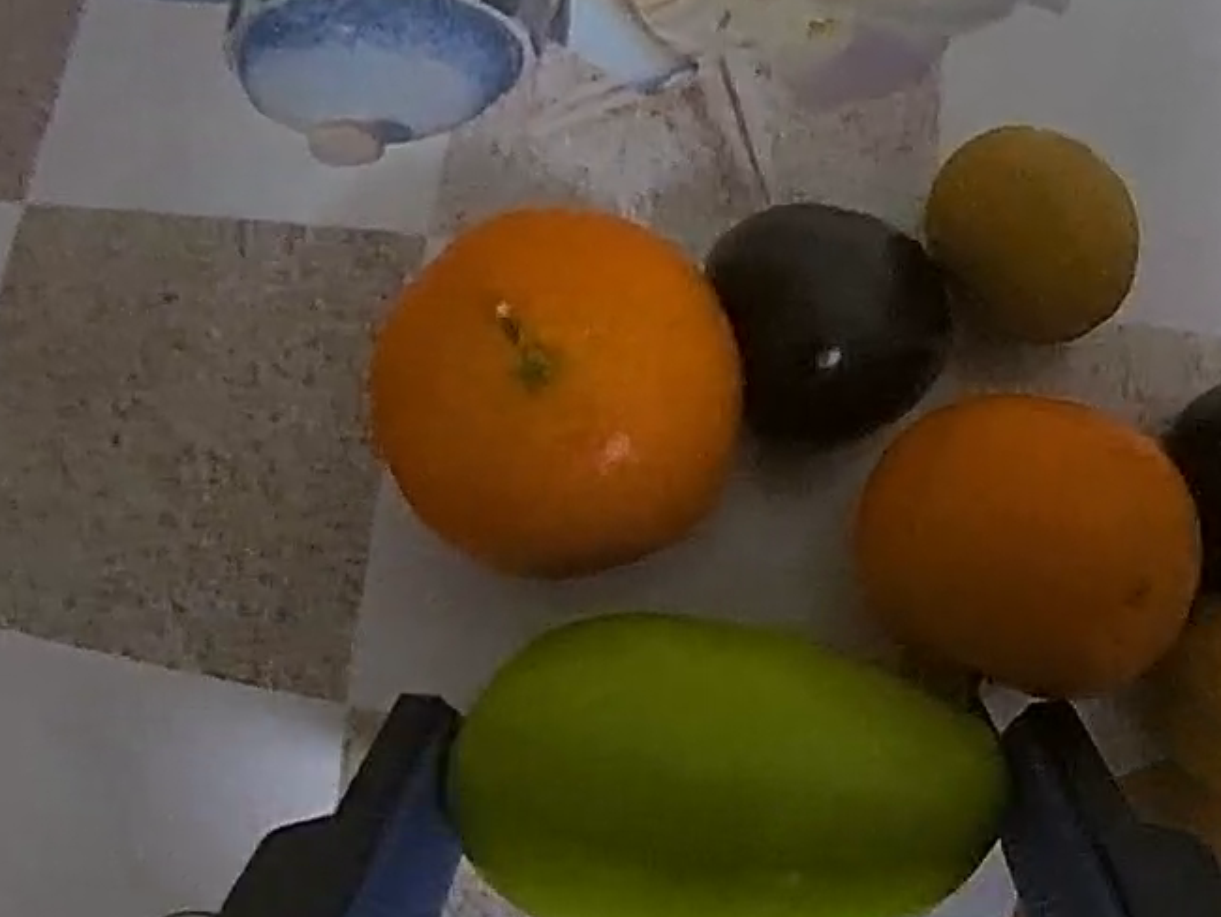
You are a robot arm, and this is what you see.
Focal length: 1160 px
Tap the large orange at column 560, row 369 on its side nearest the dark round fruit at column 842, row 309. Does it scoot left or right as the camera sees it?
left
If the large orange at column 560, row 369 were in the middle of the frame, which direction, left or right, would the camera turn to put the dark round fruit at column 842, row 309 there instead?
right
If y coordinates were measured upward from the bottom edge of the photo, which of the dark round fruit at column 842, row 309 or the green mango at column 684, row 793 would have the smaller y?
the green mango
In a coordinate system for this image where y increases upward, would the large orange at column 560, row 369 get a higher y value than the green mango?
yes
